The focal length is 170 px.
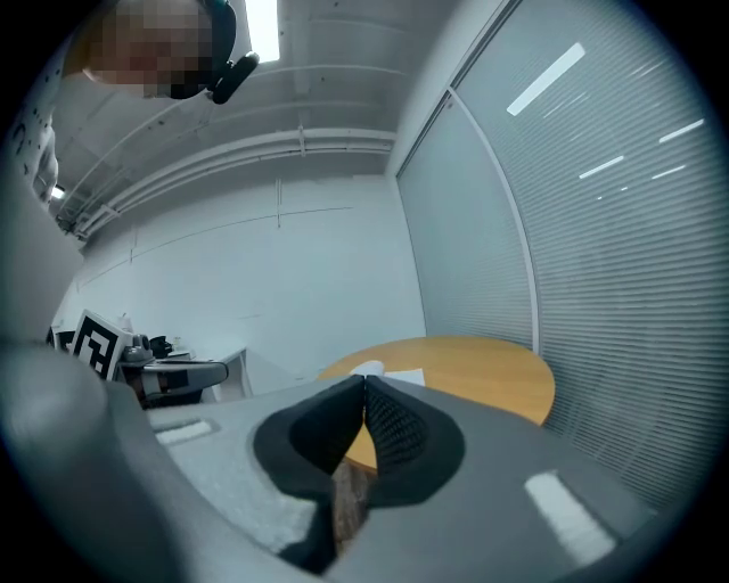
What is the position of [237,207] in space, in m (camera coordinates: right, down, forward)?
(-1.529, -1.005, 1.670)

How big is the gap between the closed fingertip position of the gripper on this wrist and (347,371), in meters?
0.76

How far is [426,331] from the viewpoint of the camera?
163.9 centimetres

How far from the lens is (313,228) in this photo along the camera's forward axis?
1.83 m

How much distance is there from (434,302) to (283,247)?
64.35 inches

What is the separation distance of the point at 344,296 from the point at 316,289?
30.9 centimetres

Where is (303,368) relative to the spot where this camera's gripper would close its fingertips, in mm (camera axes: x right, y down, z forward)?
(-653, 766, 1595)

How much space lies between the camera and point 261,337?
1.64m

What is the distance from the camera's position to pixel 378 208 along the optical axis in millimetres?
1969

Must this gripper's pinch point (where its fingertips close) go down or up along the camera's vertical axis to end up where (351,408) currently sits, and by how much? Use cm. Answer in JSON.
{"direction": "down", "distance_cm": 2.1}

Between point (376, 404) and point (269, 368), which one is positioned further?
point (269, 368)

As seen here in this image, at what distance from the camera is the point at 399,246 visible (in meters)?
1.95

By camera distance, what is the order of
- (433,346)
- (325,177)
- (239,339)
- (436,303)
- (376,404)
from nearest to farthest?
(376,404) → (433,346) → (436,303) → (239,339) → (325,177)

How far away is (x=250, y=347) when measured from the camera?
1606 millimetres

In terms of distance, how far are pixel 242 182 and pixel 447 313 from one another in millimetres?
2739

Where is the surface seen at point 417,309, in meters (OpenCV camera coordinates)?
(0.526, 0.177, 1.704)

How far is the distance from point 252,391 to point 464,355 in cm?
208.0

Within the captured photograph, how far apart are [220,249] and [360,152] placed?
77.20 inches

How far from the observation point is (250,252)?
1673mm

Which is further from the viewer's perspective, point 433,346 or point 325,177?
point 325,177

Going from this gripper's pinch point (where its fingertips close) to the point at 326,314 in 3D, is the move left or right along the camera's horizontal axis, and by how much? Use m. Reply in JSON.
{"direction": "left", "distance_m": 0.402}

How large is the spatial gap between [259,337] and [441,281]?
73.05 inches

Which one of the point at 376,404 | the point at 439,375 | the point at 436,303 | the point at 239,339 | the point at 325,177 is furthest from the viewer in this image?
the point at 325,177

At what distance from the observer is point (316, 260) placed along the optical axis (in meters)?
1.80

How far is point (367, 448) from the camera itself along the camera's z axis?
0.35m

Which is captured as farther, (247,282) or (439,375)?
(247,282)

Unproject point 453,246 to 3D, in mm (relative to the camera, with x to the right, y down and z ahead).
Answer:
(628, -322, 1132)
